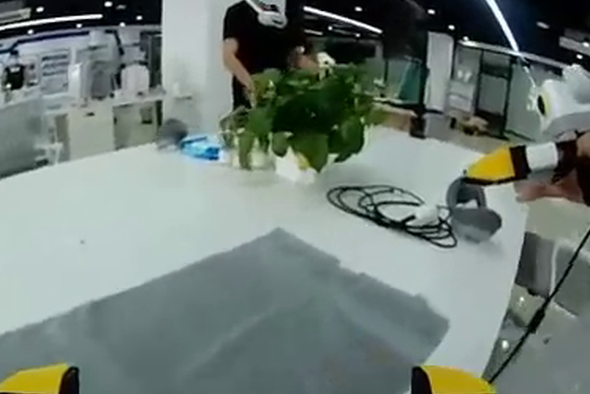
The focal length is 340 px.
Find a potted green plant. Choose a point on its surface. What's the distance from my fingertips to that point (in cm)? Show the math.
Where the fingertips would meet: at (252, 349), depth: about 12.4 cm
Potted green plant: at (310, 117), depth: about 71.3 cm
Ahead = object depth - fingertip depth = 71.3 - 12.4 = 58.9 cm
Right of the fingertips: about 11.6 cm
Down from the fingertips: about -27.5 cm
Distance = sqrt(ahead^2 + right^2 + down^2) = sqrt(58.9^2 + 11.6^2 + (-27.5)^2) = 66.0 cm
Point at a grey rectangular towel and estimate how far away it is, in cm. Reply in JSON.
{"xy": [241, 372], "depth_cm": 32.3}
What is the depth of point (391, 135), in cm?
154.3
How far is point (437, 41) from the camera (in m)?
5.086
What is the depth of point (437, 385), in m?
0.086
